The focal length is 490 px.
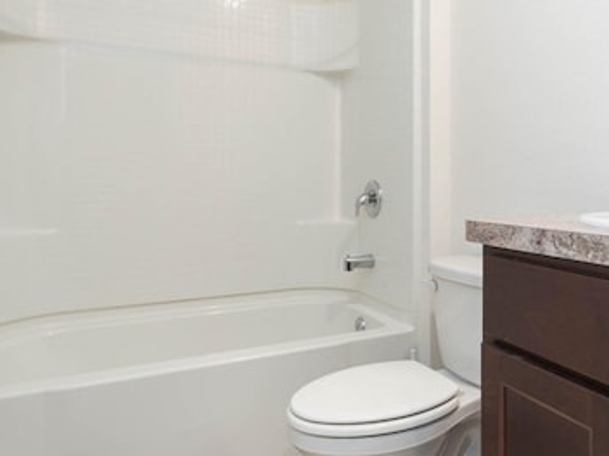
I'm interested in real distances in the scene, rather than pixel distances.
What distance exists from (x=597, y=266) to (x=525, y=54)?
3.28 feet

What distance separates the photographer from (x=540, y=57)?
1.33 meters

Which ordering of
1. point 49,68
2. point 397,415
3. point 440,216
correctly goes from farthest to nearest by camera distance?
point 49,68, point 440,216, point 397,415

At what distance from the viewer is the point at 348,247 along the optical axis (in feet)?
8.01

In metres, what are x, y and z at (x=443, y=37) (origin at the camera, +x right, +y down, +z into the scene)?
(0.52, -0.72, 1.73)

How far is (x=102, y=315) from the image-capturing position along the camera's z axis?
7.18 feet

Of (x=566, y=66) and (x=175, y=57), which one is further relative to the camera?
(x=175, y=57)

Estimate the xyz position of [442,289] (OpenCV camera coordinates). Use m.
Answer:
(0.41, 0.18, 1.43)

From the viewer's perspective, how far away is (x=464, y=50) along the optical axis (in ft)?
5.45

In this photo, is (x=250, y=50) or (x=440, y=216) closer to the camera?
(x=440, y=216)

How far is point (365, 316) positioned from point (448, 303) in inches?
26.9

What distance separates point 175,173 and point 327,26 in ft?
3.30

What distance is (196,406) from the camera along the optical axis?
157 centimetres

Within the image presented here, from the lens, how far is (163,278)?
7.48 feet

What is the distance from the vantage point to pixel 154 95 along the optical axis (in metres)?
2.24

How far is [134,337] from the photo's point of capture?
85.8 inches

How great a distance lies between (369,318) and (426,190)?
59cm

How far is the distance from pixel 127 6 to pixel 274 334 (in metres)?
1.55

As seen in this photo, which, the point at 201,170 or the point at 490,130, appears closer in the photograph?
the point at 490,130

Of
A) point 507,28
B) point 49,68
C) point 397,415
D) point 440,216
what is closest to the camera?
point 397,415

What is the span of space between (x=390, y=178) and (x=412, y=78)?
16.6 inches

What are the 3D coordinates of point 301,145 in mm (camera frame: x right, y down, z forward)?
(2, -416, 2461)

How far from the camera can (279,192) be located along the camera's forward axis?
2439 millimetres
